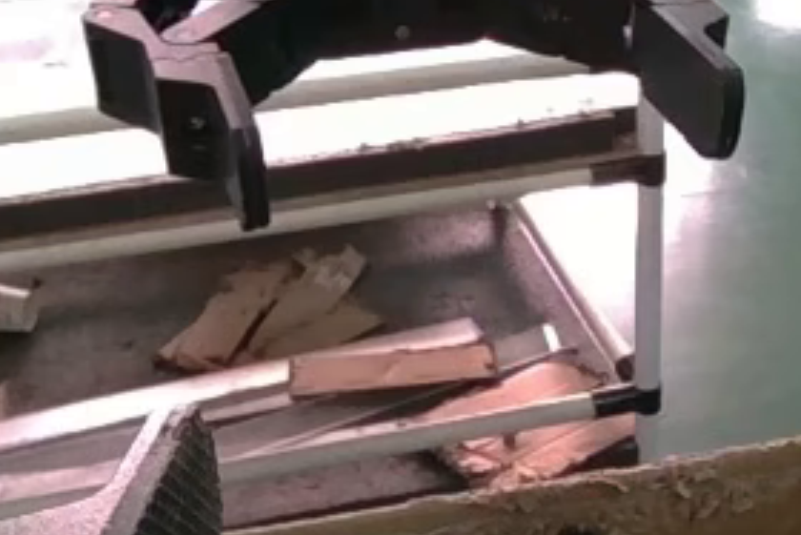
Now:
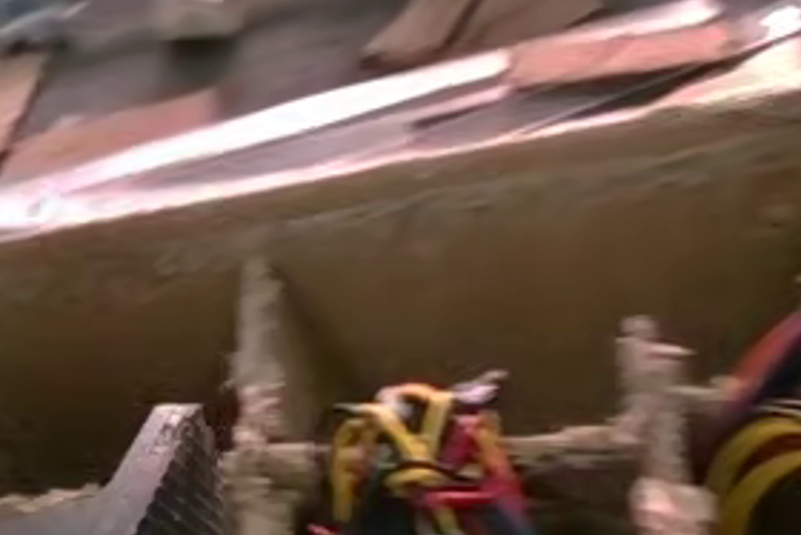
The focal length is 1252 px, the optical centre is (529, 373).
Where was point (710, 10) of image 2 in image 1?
[476, 332]
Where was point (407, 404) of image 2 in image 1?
out of view
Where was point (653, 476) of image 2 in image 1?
out of view
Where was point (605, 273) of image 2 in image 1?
out of view
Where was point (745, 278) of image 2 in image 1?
out of view
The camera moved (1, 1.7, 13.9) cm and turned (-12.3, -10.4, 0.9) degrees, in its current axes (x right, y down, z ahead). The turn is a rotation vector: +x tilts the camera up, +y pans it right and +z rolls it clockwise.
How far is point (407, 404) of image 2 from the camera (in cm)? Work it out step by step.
Same point in image 1: out of view, so can't triangulate
Depth ≈ 27.5 cm
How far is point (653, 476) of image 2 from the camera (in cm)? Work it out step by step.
Same point in image 1: out of view, so can't triangulate
Depth ≈ 27.5 cm
